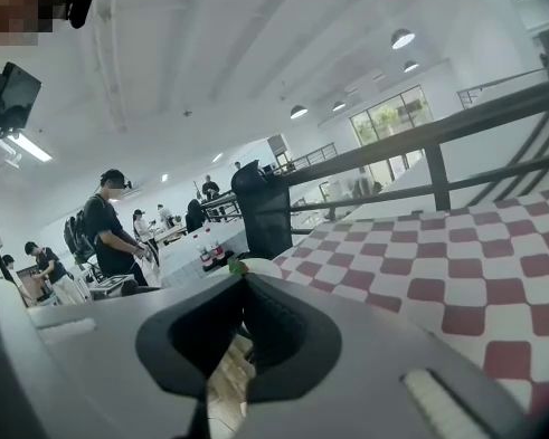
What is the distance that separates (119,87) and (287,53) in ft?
12.694

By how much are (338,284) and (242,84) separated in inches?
199.00

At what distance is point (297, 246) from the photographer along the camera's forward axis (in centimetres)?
83.4

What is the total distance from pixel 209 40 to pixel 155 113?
2288 millimetres

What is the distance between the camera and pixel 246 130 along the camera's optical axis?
4914mm

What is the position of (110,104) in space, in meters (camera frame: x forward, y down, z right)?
(1.802, -2.098, -3.035)

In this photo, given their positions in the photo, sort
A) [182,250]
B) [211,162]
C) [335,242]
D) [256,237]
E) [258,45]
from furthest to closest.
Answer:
[211,162]
[258,45]
[182,250]
[256,237]
[335,242]

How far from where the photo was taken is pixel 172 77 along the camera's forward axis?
2292 millimetres

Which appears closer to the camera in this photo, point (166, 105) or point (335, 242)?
point (335, 242)

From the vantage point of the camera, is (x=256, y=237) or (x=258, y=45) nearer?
(x=256, y=237)

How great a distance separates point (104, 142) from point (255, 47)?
4.275m

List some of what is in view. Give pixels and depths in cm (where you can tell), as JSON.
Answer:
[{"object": "checked table", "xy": [470, 259]}, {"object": "plate", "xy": [262, 268], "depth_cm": 33.1}]

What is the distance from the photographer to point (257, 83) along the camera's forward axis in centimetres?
384.8

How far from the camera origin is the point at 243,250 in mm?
1354

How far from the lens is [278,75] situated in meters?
3.791

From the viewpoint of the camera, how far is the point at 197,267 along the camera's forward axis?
3.886 ft

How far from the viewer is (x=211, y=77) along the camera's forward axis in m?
2.890

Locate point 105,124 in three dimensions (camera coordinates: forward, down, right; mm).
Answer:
(2213, -1992, -3644)
